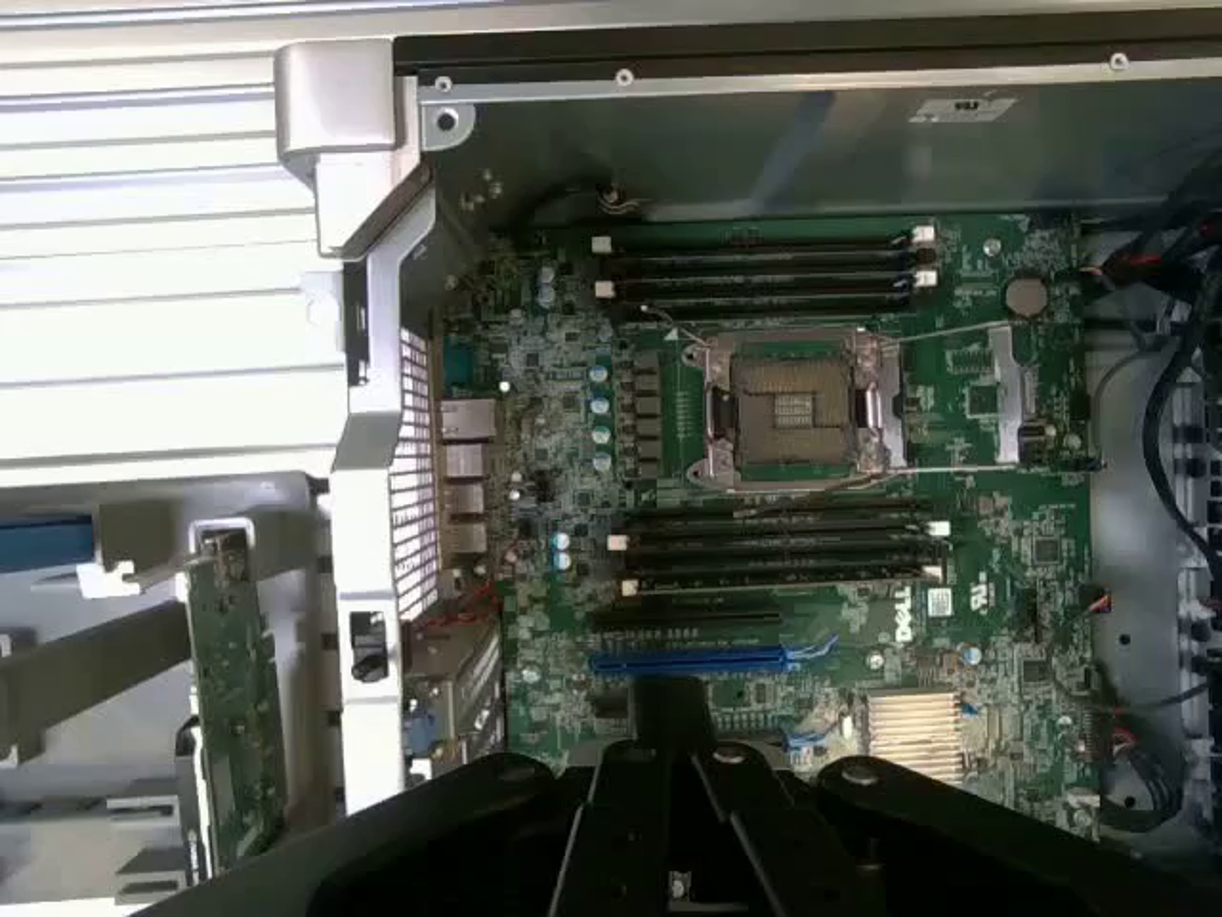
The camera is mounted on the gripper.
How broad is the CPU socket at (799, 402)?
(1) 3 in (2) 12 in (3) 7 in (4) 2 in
(1) 3 in
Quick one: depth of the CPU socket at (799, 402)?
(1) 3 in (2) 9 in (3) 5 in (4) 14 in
(4) 14 in
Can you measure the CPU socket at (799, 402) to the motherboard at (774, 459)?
1 in
